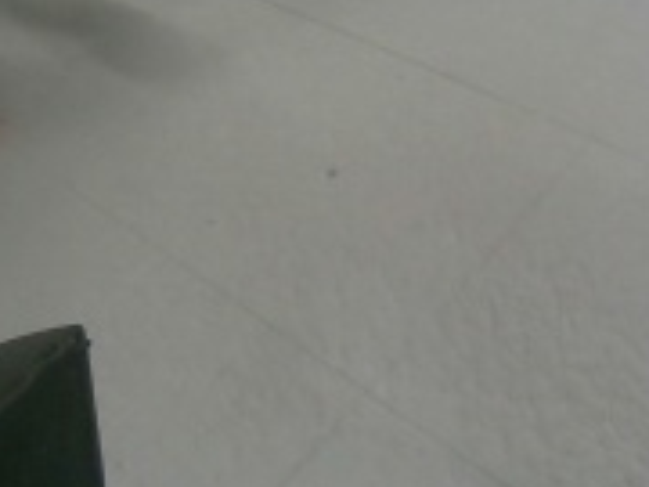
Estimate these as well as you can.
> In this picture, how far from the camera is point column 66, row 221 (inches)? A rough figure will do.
9in from the camera.
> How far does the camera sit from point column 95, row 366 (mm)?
Somewhere near 192mm.
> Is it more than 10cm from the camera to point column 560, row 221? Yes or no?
yes
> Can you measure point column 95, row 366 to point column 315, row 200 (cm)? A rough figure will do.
approx 7cm
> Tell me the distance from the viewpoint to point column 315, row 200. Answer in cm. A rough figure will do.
About 21cm.
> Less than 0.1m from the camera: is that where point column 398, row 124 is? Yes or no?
no
